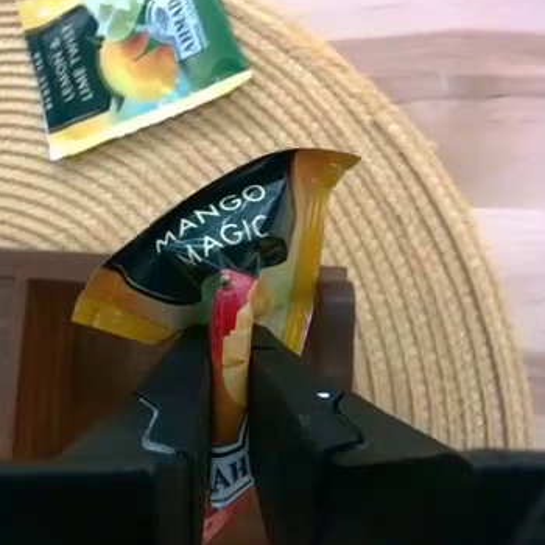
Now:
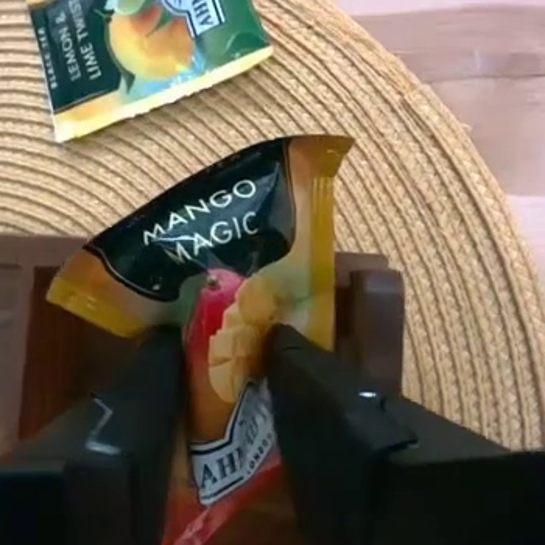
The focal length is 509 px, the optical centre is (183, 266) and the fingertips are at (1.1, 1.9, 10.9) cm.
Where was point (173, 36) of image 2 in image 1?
[160, 61]
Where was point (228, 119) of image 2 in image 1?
[211, 137]
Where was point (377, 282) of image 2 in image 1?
[335, 293]
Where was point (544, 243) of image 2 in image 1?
[505, 252]
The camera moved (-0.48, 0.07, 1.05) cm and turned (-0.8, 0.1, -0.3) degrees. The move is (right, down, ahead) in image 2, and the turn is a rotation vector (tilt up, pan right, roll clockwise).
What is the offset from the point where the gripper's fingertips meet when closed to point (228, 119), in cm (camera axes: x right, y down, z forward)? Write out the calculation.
Same point in image 1: (211, 137)
Lens distortion: small
Without the rotation = (211, 137) rotated by (0.8, -0.1, 0.3) degrees = (211, 130)
Shift in x = 211 - 228 = -17 px
Pixels from centre = 211 - 183 = 28 px
Depth = (focal length · move right - pixels from centre · move ahead) / shift = (509 · (-0.48) - 28 · 1.05) / (-17) = (-244.32 - 29.4) / (-17) = -273.72 / (-17) = 16.1 cm
Right of the camera = (x - centre x) · depth / focal length = (228 - 183) · 16.1 / 509 = 1.4 cm
Down from the camera = (y - centre y) · depth / focal length = (119 - 266) · 16.1 / 509 = -4.6 cm
Offset = (right, down, depth) - fingertips = (1.4, -4.6, 16.1) - (1.1, 1.9, 10.9) = (0.3, -6.5, 5.2) cm
If I closed now, would that point be between the fingertips? no
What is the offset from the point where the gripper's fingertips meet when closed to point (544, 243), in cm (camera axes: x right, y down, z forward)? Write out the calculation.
Same point in image 1: (505, 252)
Lens distortion: small
Without the rotation = (505, 252) rotated by (0.8, -0.1, 0.3) degrees = (504, 247)
Shift in x = 504 - 544 = -40 px
Pixels from centre = 504 - 183 = 321 px
Depth = (focal length · move right - pixels from centre · move ahead) / shift = (509 · (-0.48) - 321 · 1.05) / (-40) = (-244.32 - 337.05) / (-40) = -581.37 / (-40) = 14.5 cm
Right of the camera = (x - centre x) · depth / focal length = (544 - 183) · 14.5 / 509 = 10.3 cm
Down from the camera = (y - centre y) · depth / focal length = (243 - 266) · 14.5 / 509 = -0.7 cm
Offset = (right, down, depth) - fingertips = (10.3, -0.7, 14.5) - (1.1, 1.9, 10.9) = (9.2, -2.6, 3.6) cm
If I closed now, would that point be between the fingertips? no
